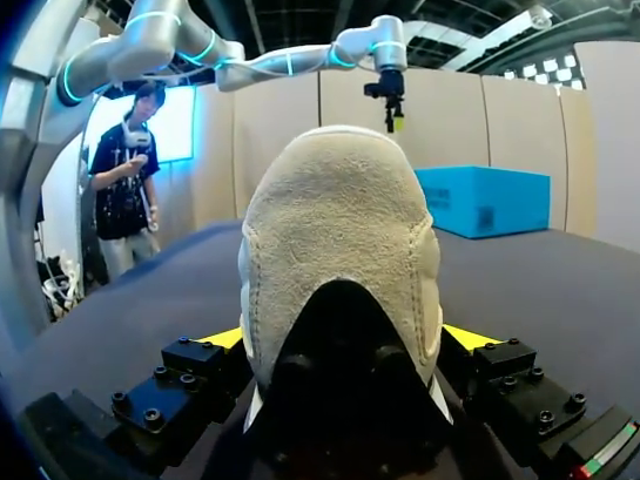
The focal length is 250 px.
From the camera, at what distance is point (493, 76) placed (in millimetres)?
1375

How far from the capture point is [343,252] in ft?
0.24

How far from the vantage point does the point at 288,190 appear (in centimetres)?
7.9

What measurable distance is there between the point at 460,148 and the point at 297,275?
2.09 m

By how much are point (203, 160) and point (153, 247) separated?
915 millimetres

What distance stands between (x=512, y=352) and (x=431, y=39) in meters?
5.88

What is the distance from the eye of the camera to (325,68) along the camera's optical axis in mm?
655

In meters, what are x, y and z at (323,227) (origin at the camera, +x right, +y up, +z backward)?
(0.001, 0.004, -0.076)

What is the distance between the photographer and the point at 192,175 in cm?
183.0

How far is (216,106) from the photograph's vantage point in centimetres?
174.3

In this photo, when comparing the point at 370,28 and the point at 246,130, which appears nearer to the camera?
the point at 370,28

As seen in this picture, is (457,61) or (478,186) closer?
(478,186)

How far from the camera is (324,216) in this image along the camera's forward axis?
7.6cm

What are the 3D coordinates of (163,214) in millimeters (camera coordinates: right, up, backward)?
(-1320, 211, -1773)

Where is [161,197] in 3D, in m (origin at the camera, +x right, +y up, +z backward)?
(-1.333, 0.343, -1.737)

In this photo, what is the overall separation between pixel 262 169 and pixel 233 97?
73.9 cm

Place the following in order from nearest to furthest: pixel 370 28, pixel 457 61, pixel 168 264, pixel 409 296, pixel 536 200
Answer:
pixel 409 296 → pixel 168 264 → pixel 536 200 → pixel 370 28 → pixel 457 61

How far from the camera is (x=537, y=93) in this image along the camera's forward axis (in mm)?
1216

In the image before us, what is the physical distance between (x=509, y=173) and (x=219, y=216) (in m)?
2.02

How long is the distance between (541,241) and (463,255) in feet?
0.72

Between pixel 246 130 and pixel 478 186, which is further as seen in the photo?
pixel 246 130

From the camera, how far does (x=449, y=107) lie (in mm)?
1596

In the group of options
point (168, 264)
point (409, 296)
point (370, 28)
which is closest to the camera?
point (409, 296)
